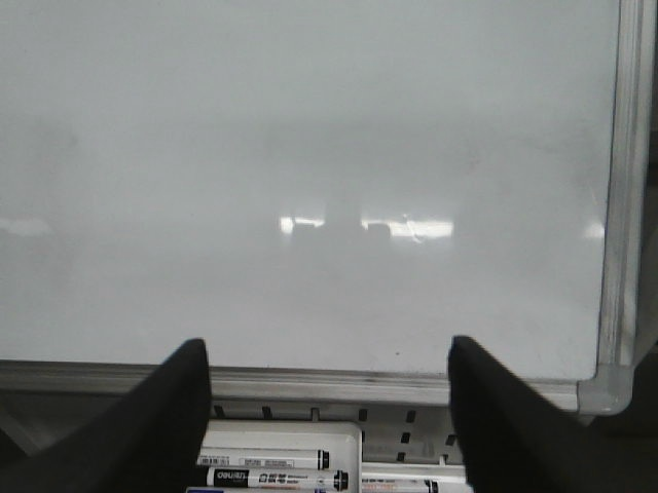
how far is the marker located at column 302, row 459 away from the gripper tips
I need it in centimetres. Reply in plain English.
The Euclidean distance from the gripper fingertips to the marker located at column 302, row 459 is 33.6 centimetres.
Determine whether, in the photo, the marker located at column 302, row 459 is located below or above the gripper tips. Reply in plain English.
The marker located at column 302, row 459 appears below the gripper tips in the photo.
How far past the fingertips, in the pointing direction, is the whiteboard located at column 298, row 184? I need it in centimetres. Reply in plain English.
The remaining forward travel before the fingers are even with the whiteboard located at column 298, row 184 is 18.5 centimetres.
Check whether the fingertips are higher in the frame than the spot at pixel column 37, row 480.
Yes.
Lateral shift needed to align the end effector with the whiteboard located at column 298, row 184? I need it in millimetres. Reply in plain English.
Measured left/right from the fingertips, the whiteboard located at column 298, row 184 sits 18 millimetres to the left.
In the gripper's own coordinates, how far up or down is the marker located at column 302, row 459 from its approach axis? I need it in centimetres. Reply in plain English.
For the arm to point straight at the marker located at column 302, row 459, its up/down shift in the gripper frame is 24.7 centimetres down.
